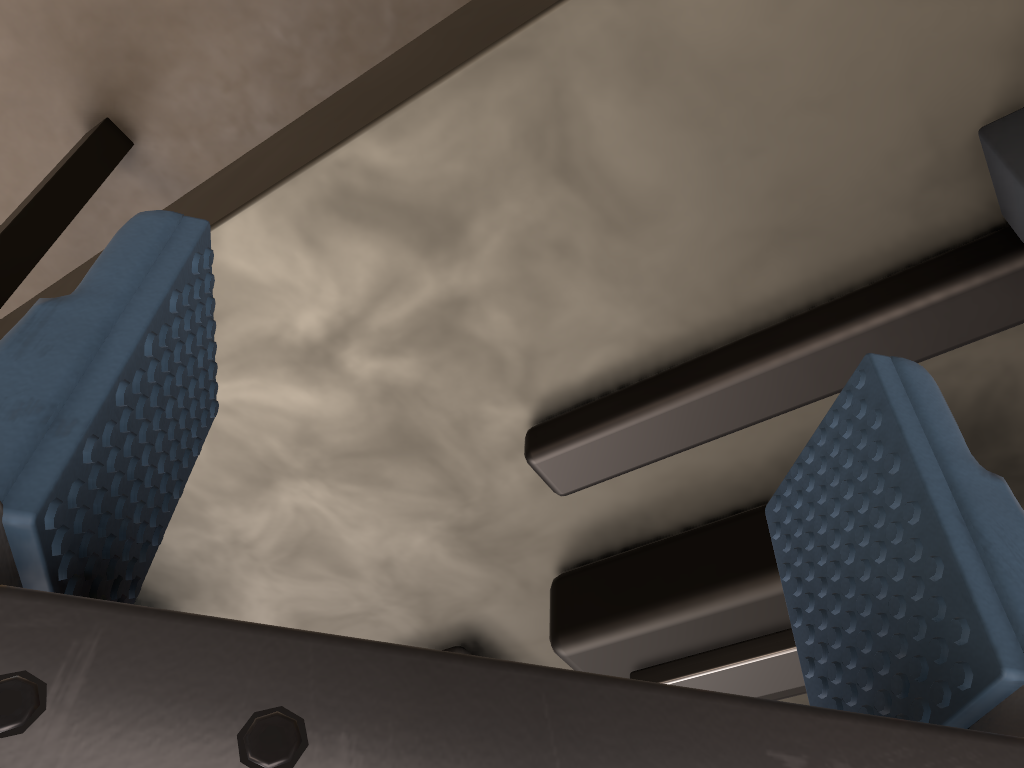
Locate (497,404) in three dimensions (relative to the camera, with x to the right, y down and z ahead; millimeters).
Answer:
(-7, 9, 381)

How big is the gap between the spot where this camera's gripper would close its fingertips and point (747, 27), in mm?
190

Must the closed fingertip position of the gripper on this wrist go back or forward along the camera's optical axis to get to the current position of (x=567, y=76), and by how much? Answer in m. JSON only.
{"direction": "forward", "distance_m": 0.147}

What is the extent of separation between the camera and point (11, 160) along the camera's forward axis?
4.129 feet

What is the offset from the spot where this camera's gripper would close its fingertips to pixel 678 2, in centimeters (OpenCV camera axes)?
(5.0, -11.9, 13.0)

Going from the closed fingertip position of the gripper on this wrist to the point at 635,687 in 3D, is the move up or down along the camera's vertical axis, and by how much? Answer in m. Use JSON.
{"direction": "down", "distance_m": 0.025}

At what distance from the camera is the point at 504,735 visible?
6.2 centimetres

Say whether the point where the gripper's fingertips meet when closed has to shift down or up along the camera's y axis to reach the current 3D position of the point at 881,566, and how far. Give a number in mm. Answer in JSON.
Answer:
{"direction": "down", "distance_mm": 24}

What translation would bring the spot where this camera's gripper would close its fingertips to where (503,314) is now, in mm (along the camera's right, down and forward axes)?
(-5, -28, 215)

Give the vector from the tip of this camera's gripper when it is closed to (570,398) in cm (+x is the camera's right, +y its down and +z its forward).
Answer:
(2.4, 0.7, 24.5)

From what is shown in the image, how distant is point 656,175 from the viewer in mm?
302

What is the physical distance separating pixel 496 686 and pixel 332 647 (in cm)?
1.3

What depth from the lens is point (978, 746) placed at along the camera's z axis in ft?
0.231

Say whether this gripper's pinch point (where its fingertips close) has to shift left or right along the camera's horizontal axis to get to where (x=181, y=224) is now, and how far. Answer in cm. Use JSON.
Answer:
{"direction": "left", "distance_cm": 4.6}

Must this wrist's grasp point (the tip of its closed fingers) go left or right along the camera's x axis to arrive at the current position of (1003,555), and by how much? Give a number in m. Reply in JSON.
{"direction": "right", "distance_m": 0.055}

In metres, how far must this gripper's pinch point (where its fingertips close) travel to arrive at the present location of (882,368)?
0.053

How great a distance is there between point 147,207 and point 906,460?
54.10 inches

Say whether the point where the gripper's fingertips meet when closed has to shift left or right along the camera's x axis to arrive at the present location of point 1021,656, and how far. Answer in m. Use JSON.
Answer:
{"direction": "right", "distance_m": 0.051}

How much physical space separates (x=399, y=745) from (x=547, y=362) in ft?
1.003

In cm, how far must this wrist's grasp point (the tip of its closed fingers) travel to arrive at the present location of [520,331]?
22.2
